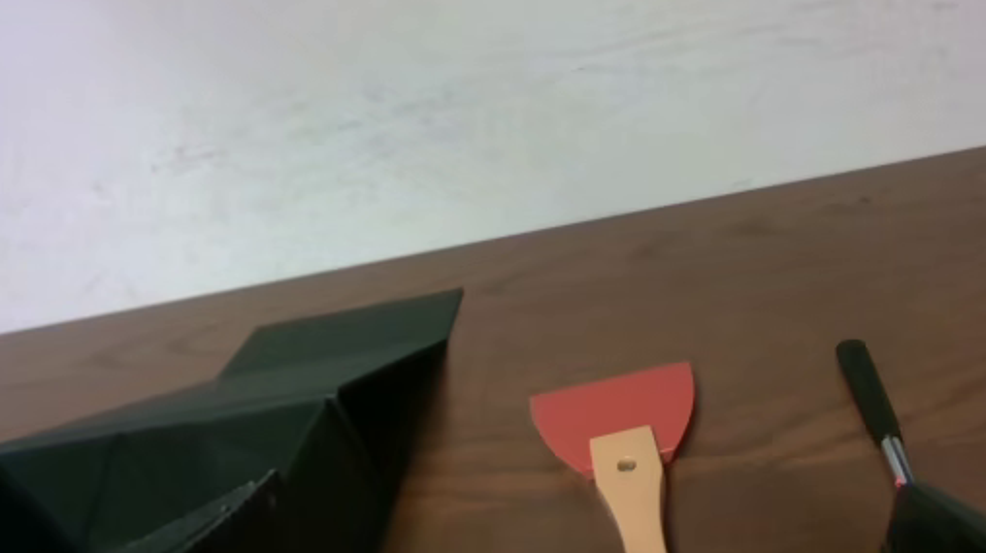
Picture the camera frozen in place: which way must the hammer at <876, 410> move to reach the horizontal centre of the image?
Left
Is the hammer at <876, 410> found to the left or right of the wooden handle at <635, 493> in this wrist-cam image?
Right
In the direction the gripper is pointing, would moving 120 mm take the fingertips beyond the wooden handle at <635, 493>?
No
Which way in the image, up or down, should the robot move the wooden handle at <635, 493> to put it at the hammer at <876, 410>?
Up
